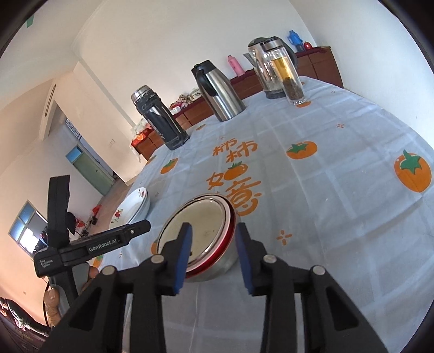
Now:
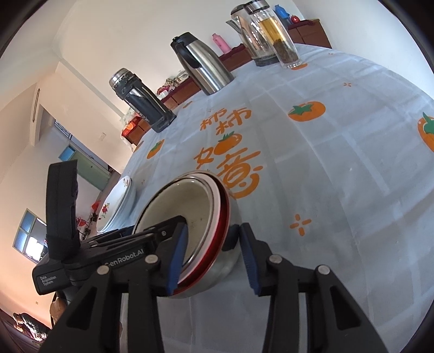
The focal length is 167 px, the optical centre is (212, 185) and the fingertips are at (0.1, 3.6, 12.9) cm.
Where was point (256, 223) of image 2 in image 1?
[252, 234]
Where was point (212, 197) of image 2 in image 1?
[225, 214]
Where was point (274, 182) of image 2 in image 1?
[269, 206]
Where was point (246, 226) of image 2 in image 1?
[242, 228]
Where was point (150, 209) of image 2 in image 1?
[174, 222]
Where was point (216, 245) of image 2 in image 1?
[222, 248]
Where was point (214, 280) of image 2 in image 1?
[217, 271]
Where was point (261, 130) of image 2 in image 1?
[264, 163]
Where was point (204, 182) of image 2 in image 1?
[220, 203]
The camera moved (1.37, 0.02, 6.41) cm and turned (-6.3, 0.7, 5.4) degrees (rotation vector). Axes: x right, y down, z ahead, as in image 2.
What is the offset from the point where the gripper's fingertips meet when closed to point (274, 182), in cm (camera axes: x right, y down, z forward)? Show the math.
Same point in image 1: (269, 206)
Lens distortion: small
Corrected for the turn = (269, 206) rotated by (6.3, -0.7, -5.4) degrees = (267, 182)
Parallax in x = 267 - 274 = -7 px, too small to triangulate
Depth by eye: about 17.9 cm
Right of the camera: about 7.0 cm
Down from the camera: about -0.4 cm
From the fingertips = (right, down, depth) - fingertips = (7.0, -0.4, 17.9) - (0.1, 3.6, 12.9) = (6.9, -4.0, 5.0) cm
Is that point where the fingertips would close? no
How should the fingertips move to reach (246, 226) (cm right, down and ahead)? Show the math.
Same point in image 1: (242, 228)
Lens distortion: too large to triangulate
Depth by eye: about 11.3 cm
Right of the camera: about 2.4 cm
Down from the camera: about 2.9 cm
From the fingertips = (right, down, depth) - fingertips = (2.4, 2.9, 11.3) - (0.1, 3.6, 12.9) = (2.3, -0.7, -1.6) cm
Is that point where the fingertips would close? maybe
